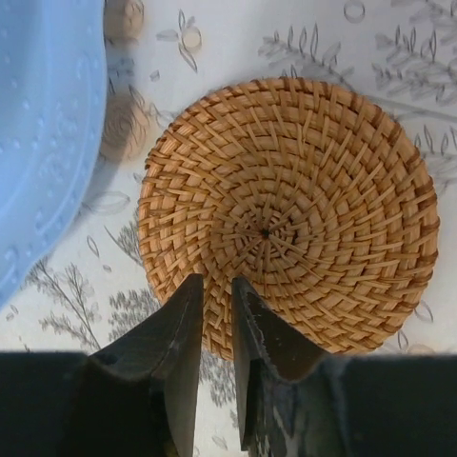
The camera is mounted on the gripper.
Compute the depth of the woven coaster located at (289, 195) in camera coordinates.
Roughly 14.0 centimetres from the viewpoint.

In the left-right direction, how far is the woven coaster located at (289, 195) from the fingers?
2.5 centimetres right.

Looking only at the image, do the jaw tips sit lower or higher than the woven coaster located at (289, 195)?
In the image, the jaw tips appear lower than the woven coaster located at (289, 195).

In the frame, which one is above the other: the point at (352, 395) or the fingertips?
The fingertips appear above the point at (352, 395) in the frame.

